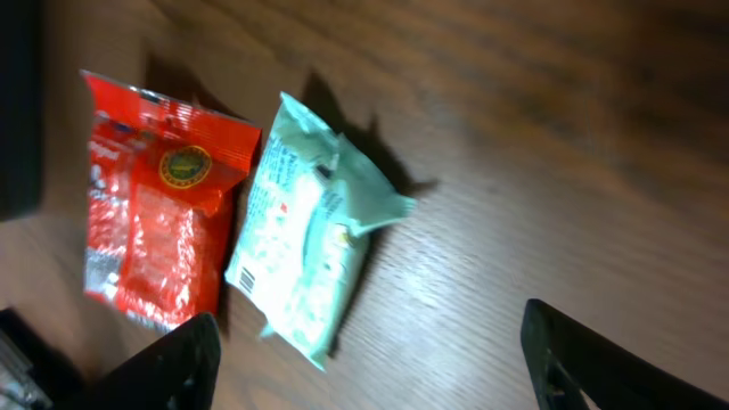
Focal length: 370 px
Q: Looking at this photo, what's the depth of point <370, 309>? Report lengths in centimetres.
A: about 19.8 centimetres
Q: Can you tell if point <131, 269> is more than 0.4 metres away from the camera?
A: no
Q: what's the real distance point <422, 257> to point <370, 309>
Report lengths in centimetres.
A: about 4.3 centimetres
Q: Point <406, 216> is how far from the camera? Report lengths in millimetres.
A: about 177 millimetres
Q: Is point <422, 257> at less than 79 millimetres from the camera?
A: no
